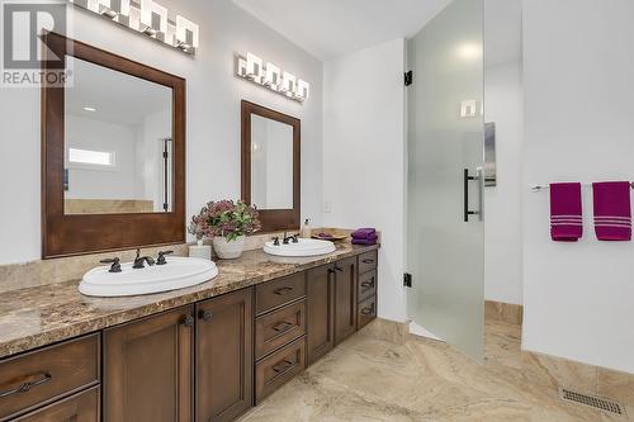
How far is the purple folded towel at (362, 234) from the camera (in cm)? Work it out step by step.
Endpoints: (351, 233), (376, 233)
Real size ≈ 21.4 cm
Apparent size = 376 − 351 = 25 px
Focal length ≈ 330 px
Depth = focal length × real size / apparent size = 330 × 21.4 / 25 = 282.5 cm
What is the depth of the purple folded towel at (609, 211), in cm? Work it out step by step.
Endpoints: (611, 181), (613, 241)
Real size ≈ 33.7 cm
Apparent size = √((613 − 611)² + (241 − 181)²) = 60 px
Depth = focal length × real size / apparent size = 330 × 33.7 / 60 = 185.4 cm
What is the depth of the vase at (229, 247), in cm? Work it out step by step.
Endpoints: (212, 246), (245, 246)
Real size ≈ 20.0 cm
Apparent size = 245 − 212 = 33 px
Depth = focal length × real size / apparent size = 330 × 20.0 / 33 = 200.0 cm
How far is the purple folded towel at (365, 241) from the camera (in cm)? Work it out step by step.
Endpoints: (351, 241), (377, 241)
Real size ≈ 21.5 cm
Apparent size = 377 − 351 = 26 px
Depth = focal length × real size / apparent size = 330 × 21.5 / 26 = 272.9 cm
